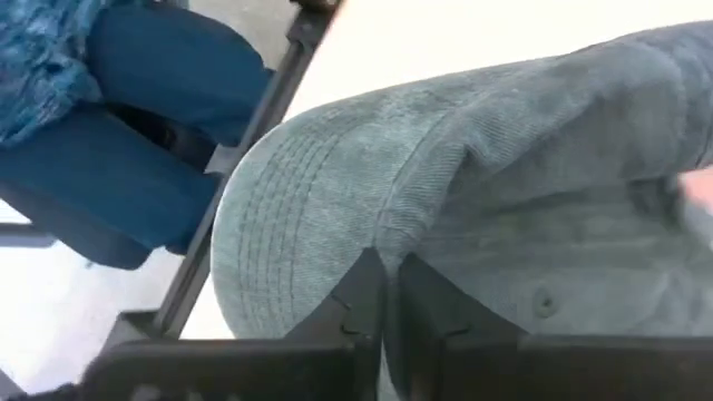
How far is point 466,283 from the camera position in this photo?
0.14 meters

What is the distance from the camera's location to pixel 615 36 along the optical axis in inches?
6.72

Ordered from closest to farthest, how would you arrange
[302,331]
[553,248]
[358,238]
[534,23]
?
1. [302,331]
2. [358,238]
3. [553,248]
4. [534,23]

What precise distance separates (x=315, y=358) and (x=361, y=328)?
2.7cm

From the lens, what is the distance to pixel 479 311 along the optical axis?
67mm

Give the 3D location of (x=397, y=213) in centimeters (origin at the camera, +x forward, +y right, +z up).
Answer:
(10.1, 1.2, -0.3)

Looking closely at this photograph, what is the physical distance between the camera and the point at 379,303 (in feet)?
0.24

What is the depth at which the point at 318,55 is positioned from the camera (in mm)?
218

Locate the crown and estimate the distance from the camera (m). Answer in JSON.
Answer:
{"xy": [384, 251], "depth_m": 0.100}

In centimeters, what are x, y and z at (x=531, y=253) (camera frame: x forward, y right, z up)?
(14.3, 7.1, -2.0)

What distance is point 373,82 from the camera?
202mm

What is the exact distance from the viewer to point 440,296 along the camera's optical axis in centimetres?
7.4

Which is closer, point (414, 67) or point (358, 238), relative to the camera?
point (358, 238)

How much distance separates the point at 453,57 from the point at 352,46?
0.06 m

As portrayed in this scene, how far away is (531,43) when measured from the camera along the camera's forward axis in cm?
18.2

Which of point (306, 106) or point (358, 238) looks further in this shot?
point (306, 106)

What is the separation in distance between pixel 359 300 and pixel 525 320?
0.314 feet

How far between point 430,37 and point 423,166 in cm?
12.7
